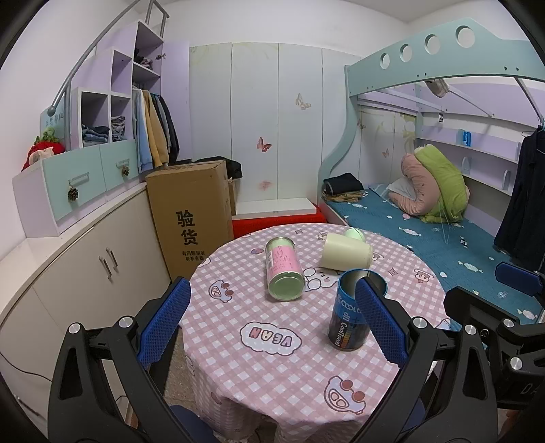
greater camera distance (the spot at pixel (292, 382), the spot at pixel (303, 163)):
the spot at pixel (303, 163)
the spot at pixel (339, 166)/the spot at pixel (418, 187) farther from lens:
the spot at pixel (339, 166)
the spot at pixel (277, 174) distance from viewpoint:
1.79m
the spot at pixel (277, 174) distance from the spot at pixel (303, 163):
0.25m
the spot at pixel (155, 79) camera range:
1.23m
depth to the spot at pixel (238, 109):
1.53m
